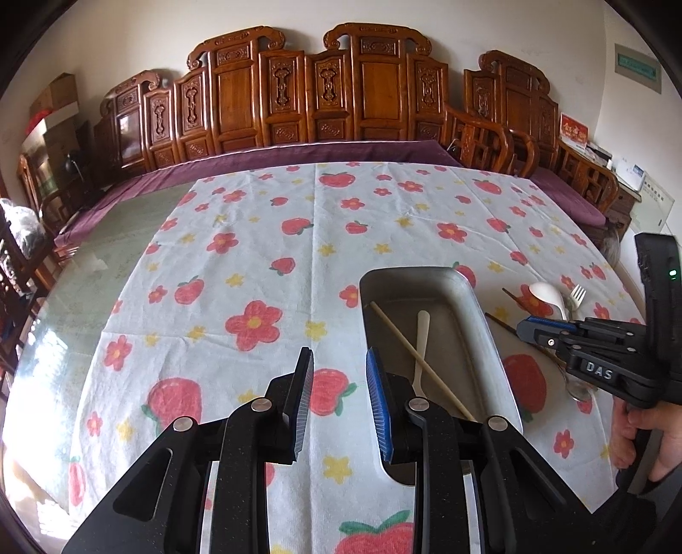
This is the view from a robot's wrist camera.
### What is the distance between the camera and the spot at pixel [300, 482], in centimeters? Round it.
18 cm.

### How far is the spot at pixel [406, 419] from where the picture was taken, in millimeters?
76 mm.

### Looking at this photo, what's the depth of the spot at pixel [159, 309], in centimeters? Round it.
31 cm.

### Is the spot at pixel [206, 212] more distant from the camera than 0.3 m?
Yes.

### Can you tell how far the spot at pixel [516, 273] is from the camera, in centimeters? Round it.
34 cm.

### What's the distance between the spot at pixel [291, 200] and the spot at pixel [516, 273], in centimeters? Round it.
42 cm.

